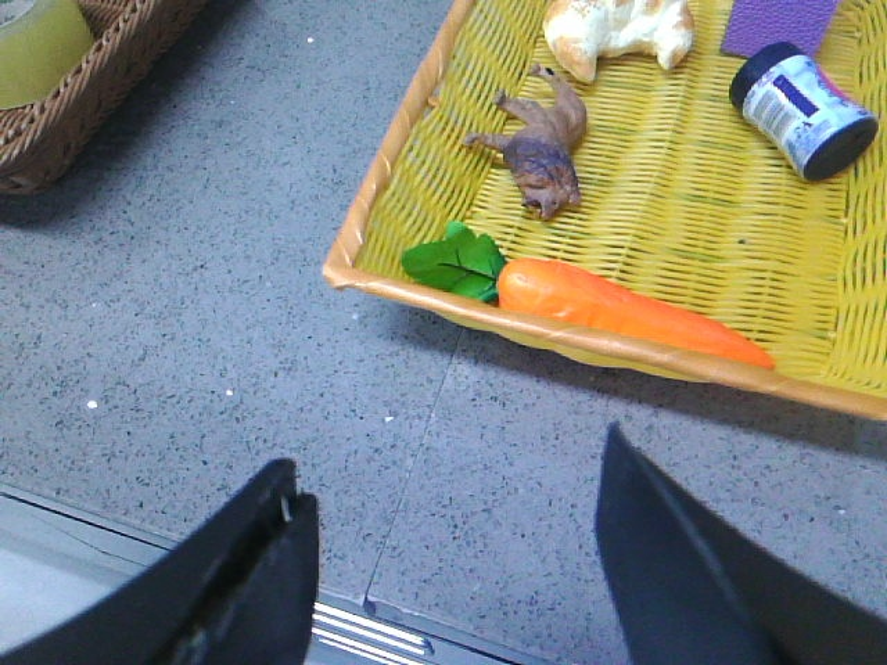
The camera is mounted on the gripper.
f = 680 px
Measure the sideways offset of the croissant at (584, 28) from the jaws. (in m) 0.087 m to the right
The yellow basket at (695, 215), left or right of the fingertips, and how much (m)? 0.146 m to the right
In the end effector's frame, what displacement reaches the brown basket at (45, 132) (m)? 0.232 m to the left, then 0.031 m up, then 0.308 m forward
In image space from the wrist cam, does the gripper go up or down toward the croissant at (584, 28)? up
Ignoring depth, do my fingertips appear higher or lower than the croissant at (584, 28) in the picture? lower
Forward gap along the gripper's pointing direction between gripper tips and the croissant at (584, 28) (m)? 0.383 m
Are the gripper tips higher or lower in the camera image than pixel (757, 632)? higher
